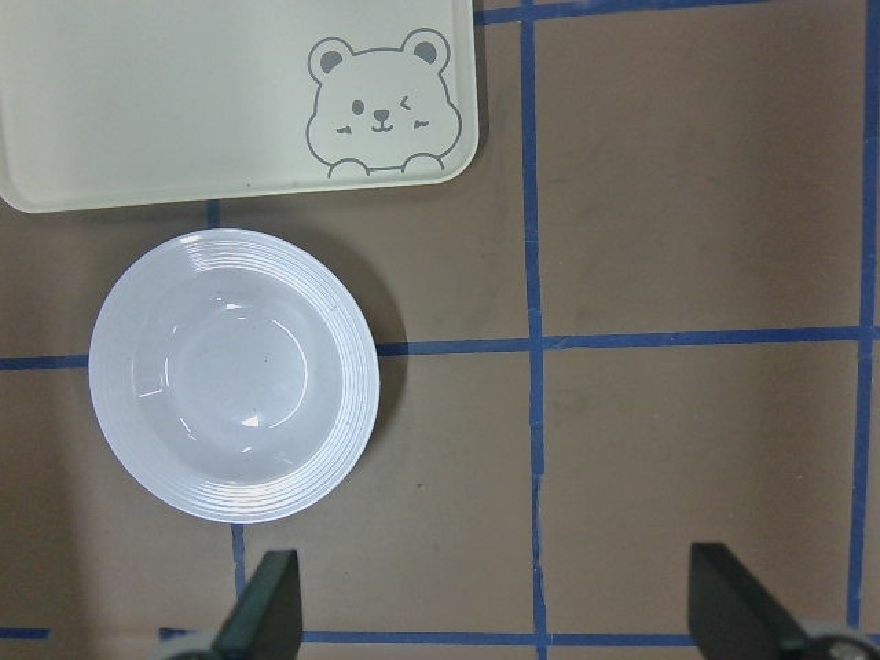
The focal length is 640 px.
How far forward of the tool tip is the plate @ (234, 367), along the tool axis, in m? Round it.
0.35 m.

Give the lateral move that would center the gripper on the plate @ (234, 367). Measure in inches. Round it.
Left: 7 in.

